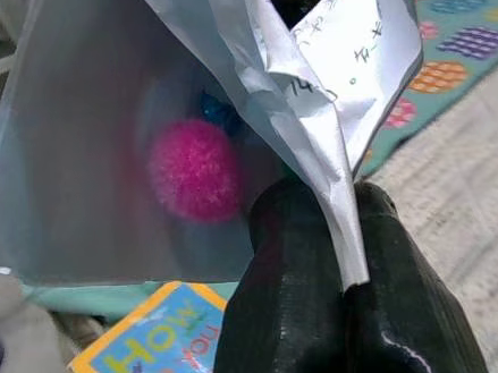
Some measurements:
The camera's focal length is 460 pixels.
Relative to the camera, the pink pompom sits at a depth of four inches.
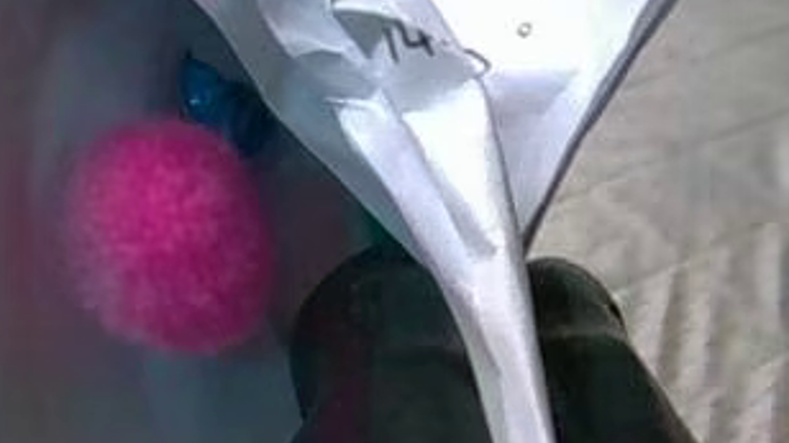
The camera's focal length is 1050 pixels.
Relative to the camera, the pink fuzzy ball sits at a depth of four inches.
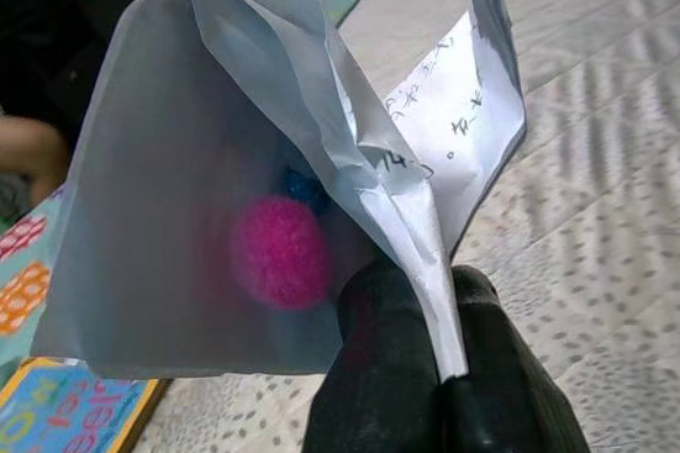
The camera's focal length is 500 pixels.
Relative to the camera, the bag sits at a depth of three inches.
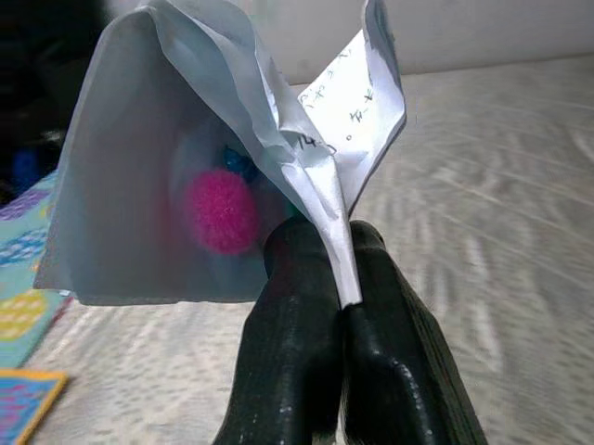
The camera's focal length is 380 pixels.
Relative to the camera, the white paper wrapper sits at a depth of four inches.
